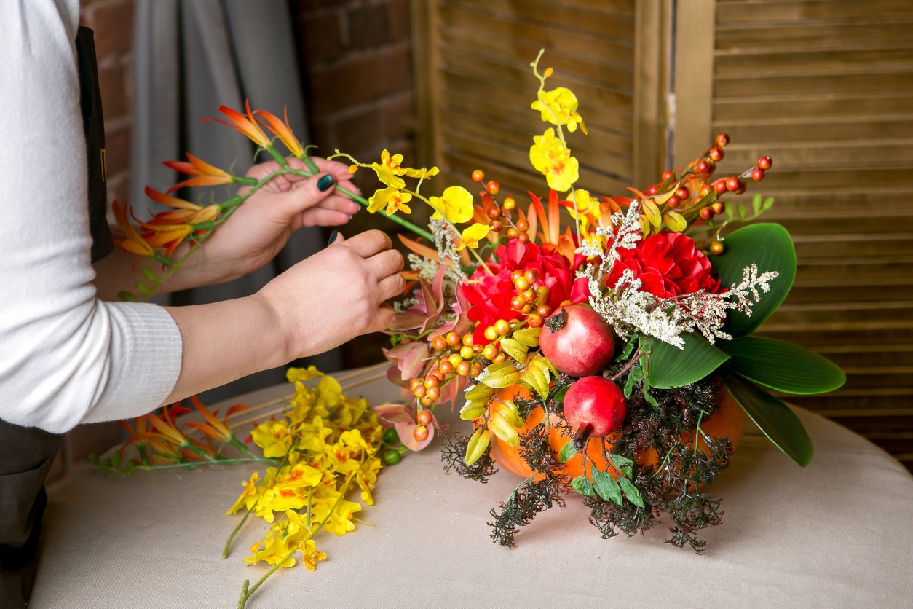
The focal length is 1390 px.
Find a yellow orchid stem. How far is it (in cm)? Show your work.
Location: (559, 130)
Opposite edges: (539, 50), (581, 240)
Apparent size = √((581 − 539)² + (240 − 50)²) = 195 px
Real size ≈ 18.6 cm
Distance = focal length × real size ÷ apparent size = 1390 × 18.6 ÷ 195 = 132.6 cm
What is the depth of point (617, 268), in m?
1.286
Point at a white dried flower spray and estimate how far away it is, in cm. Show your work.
Location: (654, 308)
Opposite edges: (579, 271), (751, 313)
Apparent size = √((751 − 579)² + (313 − 271)²) = 177 px
Real size ≈ 16.0 cm
Distance = focal length × real size ÷ apparent size = 1390 × 16.0 ÷ 177 = 125.6 cm
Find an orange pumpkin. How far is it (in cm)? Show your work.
Location: (574, 468)
Opposite edges: (489, 447), (747, 420)
Apparent size = √((747 − 489)² + (447 − 420)²) = 259 px
Real size ≈ 24.7 cm
Distance = focal length × real size ÷ apparent size = 1390 × 24.7 ÷ 259 = 132.6 cm
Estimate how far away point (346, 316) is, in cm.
134.5
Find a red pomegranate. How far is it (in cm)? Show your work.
Location: (577, 341)
Opposite edges: (545, 324), (611, 358)
Apparent size = √((611 − 545)² + (358 − 324)²) = 74 px
Real size ≈ 6.7 cm
Distance = focal length × real size ÷ apparent size = 1390 × 6.7 ÷ 74 = 125.9 cm
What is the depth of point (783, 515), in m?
1.362
